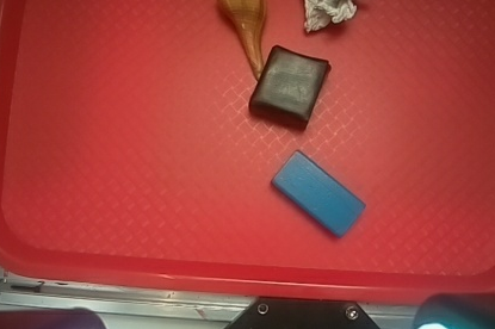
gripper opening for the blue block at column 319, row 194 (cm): 3
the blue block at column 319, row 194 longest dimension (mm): 61
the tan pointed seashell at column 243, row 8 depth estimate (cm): 27
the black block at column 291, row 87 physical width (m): 0.04
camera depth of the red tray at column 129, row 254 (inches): 11
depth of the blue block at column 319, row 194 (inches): 11
